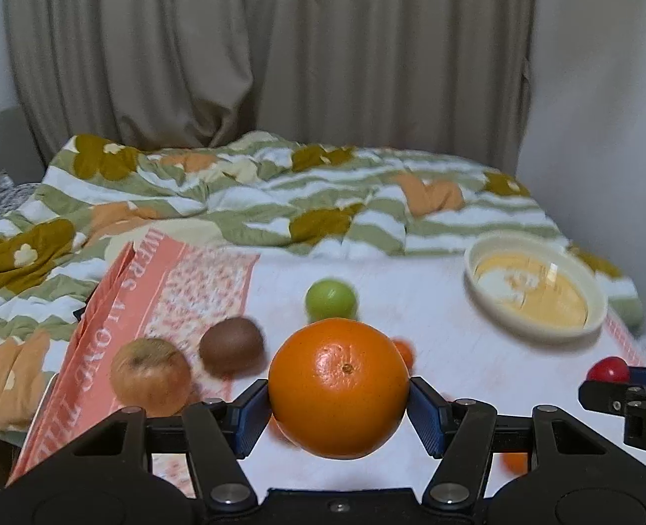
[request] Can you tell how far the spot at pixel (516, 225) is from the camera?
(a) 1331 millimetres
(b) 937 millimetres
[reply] (b)
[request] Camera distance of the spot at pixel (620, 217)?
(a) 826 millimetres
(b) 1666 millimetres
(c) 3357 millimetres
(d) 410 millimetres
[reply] (a)
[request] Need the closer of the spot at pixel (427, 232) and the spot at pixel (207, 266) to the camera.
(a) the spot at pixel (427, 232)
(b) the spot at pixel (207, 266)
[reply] (b)
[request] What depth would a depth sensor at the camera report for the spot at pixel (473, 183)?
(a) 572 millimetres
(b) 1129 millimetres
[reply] (b)
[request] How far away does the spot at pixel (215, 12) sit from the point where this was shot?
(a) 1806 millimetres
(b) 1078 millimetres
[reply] (b)
